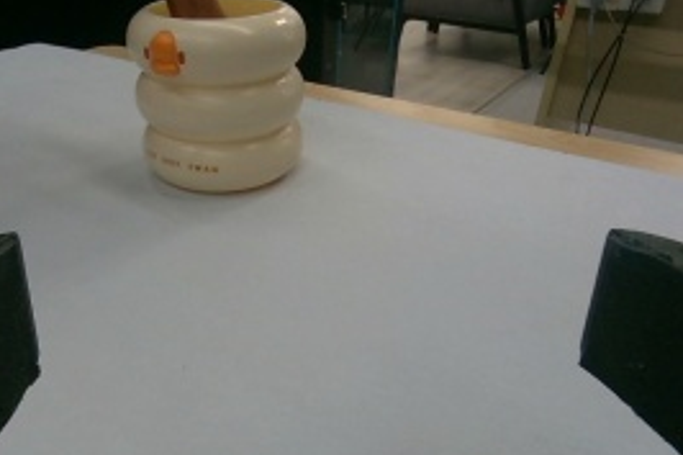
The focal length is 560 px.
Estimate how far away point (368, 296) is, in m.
0.259
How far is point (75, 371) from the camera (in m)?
0.222
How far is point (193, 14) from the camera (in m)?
0.323
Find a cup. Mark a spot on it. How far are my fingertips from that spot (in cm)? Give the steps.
Where the fingertips would meet: pixel (312, 305), depth: about 11.2 cm
Cup: pixel (219, 80), depth: about 30.1 cm
Ahead = object depth - fingertip depth = 30.1 - 11.2 = 18.9 cm
Right of the fingertips: about -3.5 cm
Down from the fingertips: about -10.7 cm
Straight-line distance = sqrt(ahead^2 + right^2 + down^2) = sqrt(18.9^2 + (-3.5)^2 + (-10.7)^2) = 22.0 cm
